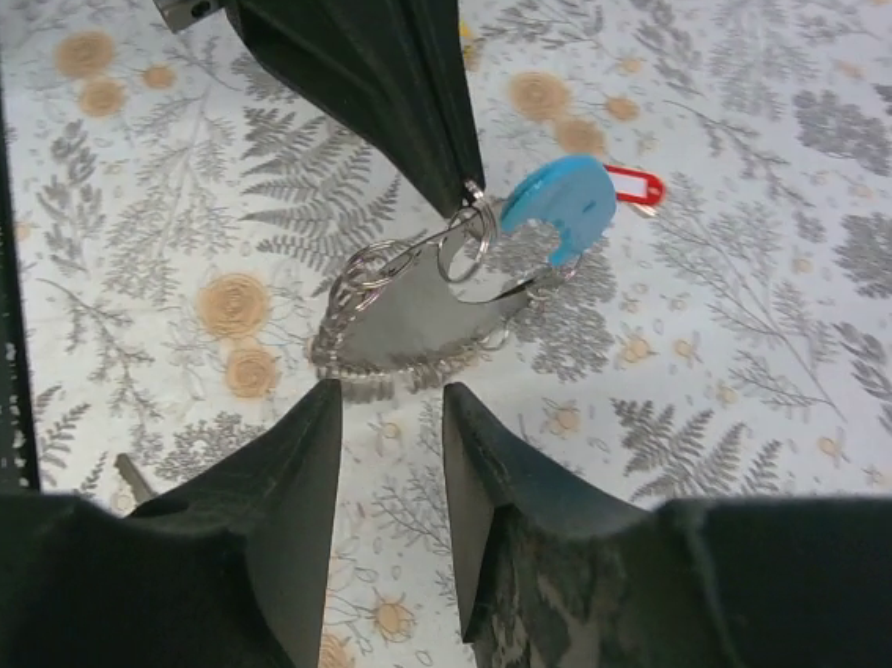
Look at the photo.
- Sideways move to line up with the red-tagged key @ (637, 187), please. Use cm. A rough figure will do. Reply in plain English.
- 15 cm right.
- How far is the blue tag @ (568, 195) from where the fingertips are? Use cm. A rough figure will do. Reply in plain English.
- It measures 10 cm.
- Distance of the red-tagged key @ (637, 187) from the lens? Use cm. A rough figure will do. Reply in plain English.
- 37 cm, roughly.
